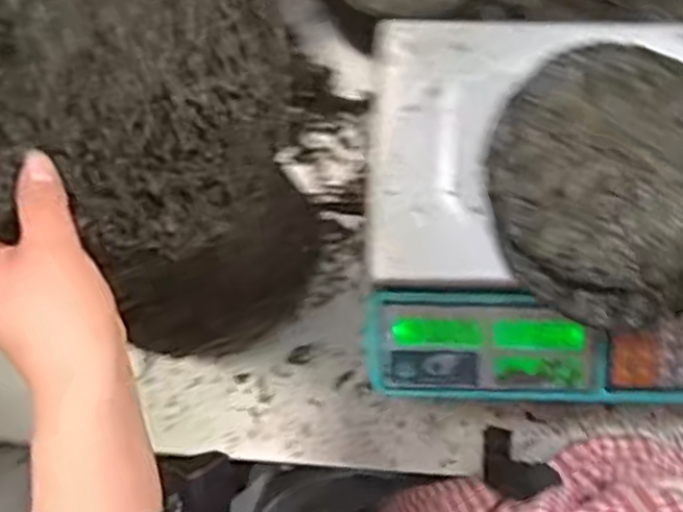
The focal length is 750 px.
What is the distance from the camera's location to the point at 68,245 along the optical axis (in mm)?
416

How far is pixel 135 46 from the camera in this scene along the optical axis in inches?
17.87

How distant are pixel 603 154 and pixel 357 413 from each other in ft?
1.158

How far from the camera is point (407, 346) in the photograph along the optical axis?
25.01 inches

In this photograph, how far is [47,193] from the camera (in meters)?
0.427

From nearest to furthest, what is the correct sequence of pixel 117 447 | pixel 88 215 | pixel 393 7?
pixel 117 447, pixel 88 215, pixel 393 7

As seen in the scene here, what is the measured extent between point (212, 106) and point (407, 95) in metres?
0.189

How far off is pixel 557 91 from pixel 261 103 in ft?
0.754

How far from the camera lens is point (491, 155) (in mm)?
570

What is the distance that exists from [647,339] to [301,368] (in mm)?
338

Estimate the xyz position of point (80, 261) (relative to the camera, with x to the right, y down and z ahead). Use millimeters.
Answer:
(-120, 0, 415)

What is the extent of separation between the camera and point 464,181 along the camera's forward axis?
59.1 centimetres

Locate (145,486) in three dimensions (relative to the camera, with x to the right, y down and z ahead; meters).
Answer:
(-0.090, 0.113, 0.424)

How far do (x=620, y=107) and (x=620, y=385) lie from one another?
230 mm

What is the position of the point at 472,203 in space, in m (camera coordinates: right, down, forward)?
(0.106, -0.042, 0.588)

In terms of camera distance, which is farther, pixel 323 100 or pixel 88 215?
pixel 323 100

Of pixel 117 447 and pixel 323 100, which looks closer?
pixel 117 447

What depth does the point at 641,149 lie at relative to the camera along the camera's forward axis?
0.545 m

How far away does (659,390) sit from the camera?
59.6 centimetres

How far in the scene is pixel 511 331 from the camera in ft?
1.994

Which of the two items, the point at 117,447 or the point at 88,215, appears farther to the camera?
the point at 88,215

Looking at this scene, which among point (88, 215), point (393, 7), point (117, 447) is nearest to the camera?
point (117, 447)

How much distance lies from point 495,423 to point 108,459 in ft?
1.307
